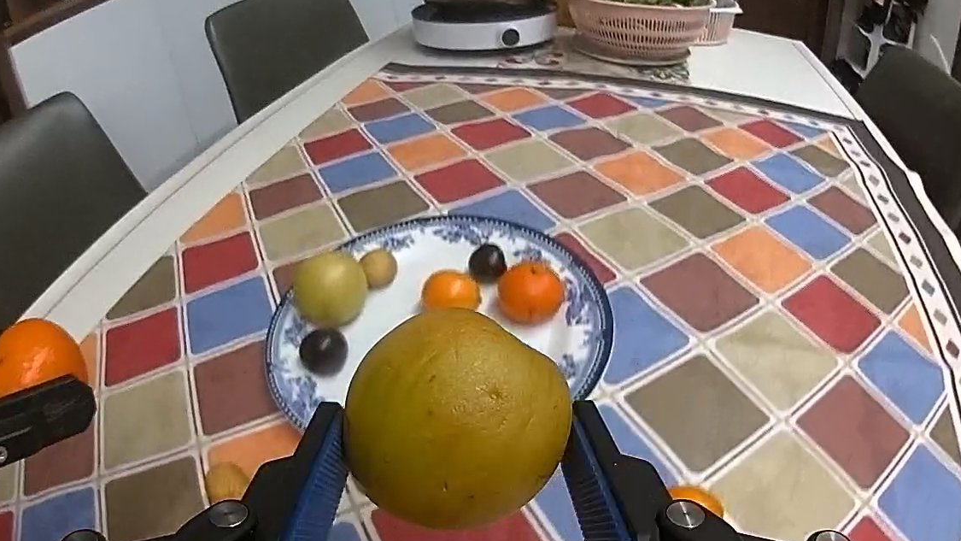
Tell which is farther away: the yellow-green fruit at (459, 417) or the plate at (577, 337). plate
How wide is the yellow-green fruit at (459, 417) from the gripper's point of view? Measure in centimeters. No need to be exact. 5
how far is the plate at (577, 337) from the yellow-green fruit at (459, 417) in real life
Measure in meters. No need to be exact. 0.23
